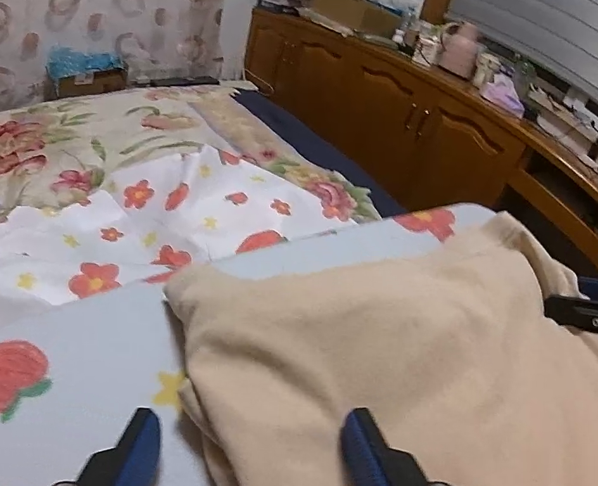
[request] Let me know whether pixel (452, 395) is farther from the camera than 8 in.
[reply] no
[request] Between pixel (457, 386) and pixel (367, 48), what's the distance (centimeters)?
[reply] 147.0 cm
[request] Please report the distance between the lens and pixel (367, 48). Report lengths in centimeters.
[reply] 134.8 cm
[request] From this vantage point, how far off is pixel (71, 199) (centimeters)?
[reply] 60.0 cm
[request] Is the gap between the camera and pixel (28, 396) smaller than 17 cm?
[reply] yes
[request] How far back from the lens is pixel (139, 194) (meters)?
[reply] 0.564 m
